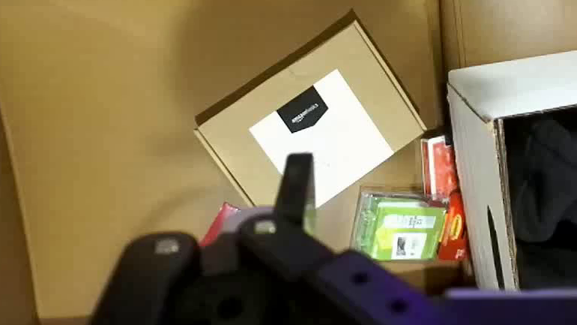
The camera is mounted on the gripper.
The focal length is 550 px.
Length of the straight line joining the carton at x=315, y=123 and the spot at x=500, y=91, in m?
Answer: Looks like 0.224 m.
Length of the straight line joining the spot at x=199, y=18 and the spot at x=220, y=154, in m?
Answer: Looks like 0.170 m.
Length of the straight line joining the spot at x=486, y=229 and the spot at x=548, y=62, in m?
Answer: Looks like 0.234 m.
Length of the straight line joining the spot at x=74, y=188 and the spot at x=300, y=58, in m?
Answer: Looks like 0.321 m.
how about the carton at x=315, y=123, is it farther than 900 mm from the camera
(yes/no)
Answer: no
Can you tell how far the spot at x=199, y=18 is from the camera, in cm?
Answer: Somewhere near 67.9 cm.
